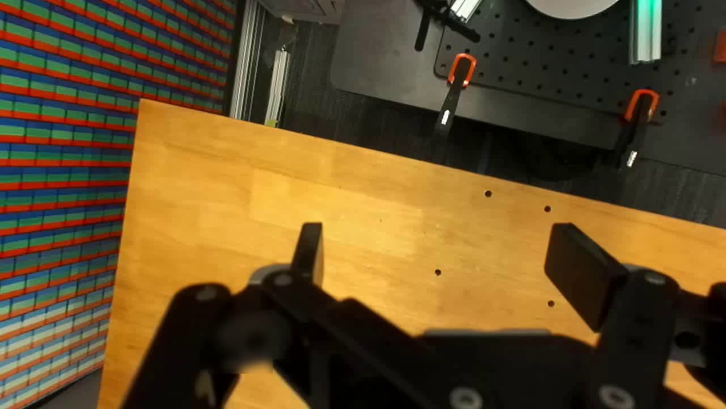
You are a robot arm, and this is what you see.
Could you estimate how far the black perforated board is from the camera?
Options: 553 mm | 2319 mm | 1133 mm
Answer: 553 mm
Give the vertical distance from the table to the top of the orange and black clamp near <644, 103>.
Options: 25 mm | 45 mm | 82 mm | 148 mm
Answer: 25 mm
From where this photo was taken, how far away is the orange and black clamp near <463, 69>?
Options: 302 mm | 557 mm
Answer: 557 mm
